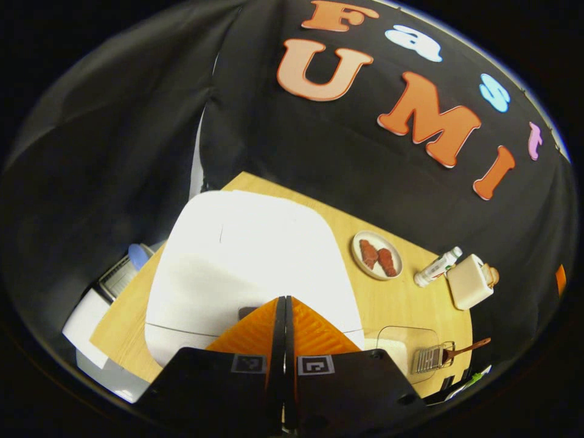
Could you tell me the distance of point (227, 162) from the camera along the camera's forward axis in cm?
94.5

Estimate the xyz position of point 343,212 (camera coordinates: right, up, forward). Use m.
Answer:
(0.228, 0.035, 0.840)

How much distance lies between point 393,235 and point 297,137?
0.609 m

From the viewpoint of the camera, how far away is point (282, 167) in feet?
2.672

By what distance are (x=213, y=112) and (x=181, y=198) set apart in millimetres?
584

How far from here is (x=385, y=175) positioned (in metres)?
0.679

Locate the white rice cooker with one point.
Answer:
(243, 262)

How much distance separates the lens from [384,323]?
376 millimetres

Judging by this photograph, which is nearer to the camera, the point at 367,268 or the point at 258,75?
the point at 367,268

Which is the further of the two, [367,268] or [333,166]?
[333,166]

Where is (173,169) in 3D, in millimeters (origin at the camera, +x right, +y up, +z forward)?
(-576, 278, 796)

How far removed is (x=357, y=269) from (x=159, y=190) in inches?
36.05

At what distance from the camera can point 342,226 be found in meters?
0.674

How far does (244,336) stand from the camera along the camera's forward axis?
0.082 meters

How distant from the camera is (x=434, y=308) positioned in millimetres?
452

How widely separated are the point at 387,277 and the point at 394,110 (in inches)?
24.67

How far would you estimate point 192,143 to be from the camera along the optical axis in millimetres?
817

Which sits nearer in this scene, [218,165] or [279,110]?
[279,110]
